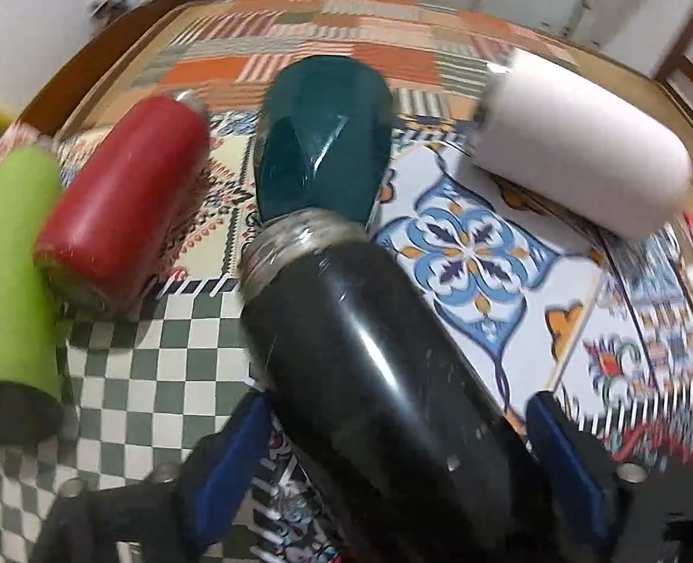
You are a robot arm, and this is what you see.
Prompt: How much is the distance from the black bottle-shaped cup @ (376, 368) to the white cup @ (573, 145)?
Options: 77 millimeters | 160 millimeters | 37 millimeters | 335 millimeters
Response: 160 millimeters

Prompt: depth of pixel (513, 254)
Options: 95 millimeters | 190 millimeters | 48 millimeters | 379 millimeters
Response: 190 millimeters

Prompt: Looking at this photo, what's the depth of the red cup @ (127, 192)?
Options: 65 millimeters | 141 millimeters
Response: 141 millimeters

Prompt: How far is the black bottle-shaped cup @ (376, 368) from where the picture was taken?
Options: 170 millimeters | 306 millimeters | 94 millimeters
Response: 94 millimeters

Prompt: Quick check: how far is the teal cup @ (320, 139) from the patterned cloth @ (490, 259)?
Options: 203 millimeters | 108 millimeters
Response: 108 millimeters

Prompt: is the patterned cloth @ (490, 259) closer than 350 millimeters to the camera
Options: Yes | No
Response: Yes

